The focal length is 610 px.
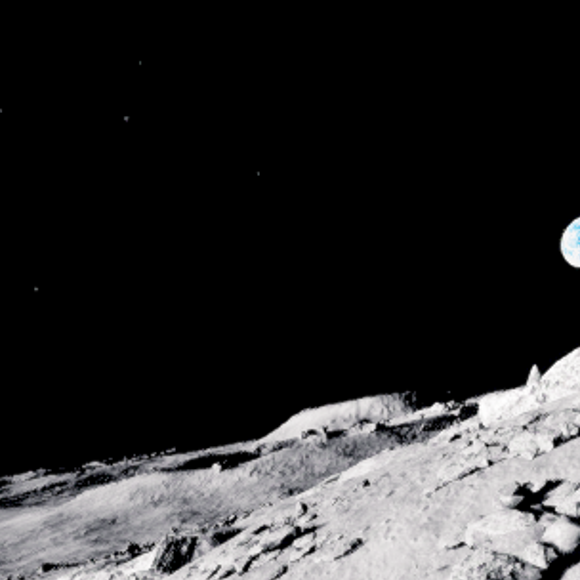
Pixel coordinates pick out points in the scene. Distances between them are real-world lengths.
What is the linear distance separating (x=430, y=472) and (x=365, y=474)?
39.5ft

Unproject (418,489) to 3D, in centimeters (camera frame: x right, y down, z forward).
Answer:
(427, 649, 1899)

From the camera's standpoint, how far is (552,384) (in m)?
25.3

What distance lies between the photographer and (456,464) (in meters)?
17.8

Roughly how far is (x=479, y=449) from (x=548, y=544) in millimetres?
7979

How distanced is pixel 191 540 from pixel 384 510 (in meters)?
17.0

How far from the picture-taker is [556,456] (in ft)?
47.3

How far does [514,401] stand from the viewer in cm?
2728

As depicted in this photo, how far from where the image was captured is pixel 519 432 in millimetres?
18818

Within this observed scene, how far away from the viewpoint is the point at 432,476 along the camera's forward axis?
20148 mm

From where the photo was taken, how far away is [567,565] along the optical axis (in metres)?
9.73

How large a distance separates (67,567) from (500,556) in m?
84.0

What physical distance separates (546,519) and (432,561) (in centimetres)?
302

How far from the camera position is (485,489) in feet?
49.2

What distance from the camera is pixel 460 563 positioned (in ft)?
36.4

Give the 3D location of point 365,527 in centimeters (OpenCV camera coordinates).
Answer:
(237, 711, 1772)

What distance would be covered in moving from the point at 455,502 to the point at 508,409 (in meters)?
13.6

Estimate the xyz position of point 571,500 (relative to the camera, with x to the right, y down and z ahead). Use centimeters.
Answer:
(559, 421, 1115)
